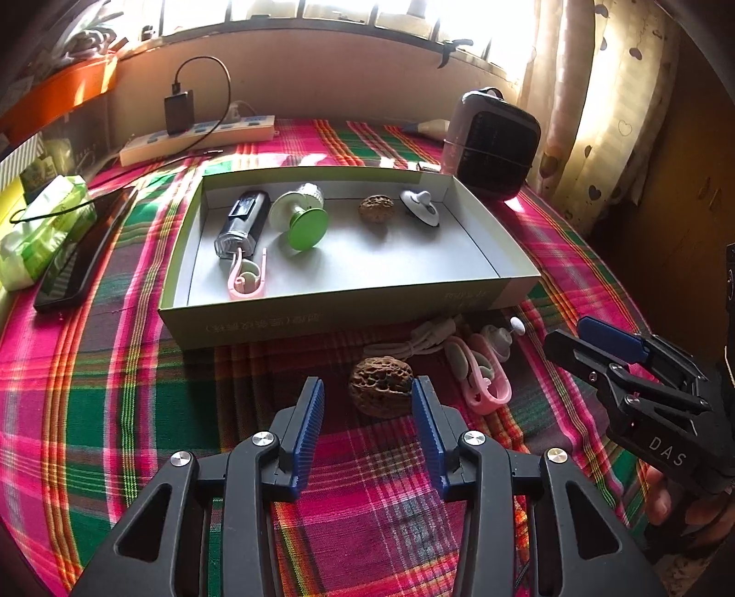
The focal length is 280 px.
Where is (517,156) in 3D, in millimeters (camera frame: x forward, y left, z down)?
(267, -179, -186)

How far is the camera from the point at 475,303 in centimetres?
17.9

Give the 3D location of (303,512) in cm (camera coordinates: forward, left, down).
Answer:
(9.9, 2.8, 8.8)

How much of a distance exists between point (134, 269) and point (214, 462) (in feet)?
0.588

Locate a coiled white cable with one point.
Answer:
[427, 340]

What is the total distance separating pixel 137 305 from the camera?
0.466 ft

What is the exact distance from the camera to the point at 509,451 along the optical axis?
7.3cm

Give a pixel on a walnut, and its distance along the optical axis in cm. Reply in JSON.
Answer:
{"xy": [380, 387], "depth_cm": 12.1}

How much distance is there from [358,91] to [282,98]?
0.490 feet

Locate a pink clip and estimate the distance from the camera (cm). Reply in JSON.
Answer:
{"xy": [487, 388], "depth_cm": 14.6}

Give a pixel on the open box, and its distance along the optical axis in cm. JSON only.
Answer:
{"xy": [349, 312], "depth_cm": 14.6}

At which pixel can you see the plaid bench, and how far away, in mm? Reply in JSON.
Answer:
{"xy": [138, 391], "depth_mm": 113}

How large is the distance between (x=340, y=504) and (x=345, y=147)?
408 mm

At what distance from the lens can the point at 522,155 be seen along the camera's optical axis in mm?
265

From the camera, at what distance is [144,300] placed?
0.145 meters

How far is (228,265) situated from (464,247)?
194 mm

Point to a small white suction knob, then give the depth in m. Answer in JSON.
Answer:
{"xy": [499, 338], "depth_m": 0.158}

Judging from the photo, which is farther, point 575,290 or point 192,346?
point 575,290

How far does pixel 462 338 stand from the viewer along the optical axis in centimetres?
17.5

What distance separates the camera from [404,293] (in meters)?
0.147

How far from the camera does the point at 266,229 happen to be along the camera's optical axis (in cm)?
20.4

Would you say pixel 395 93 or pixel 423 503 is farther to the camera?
pixel 395 93

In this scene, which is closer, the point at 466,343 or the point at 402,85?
the point at 466,343
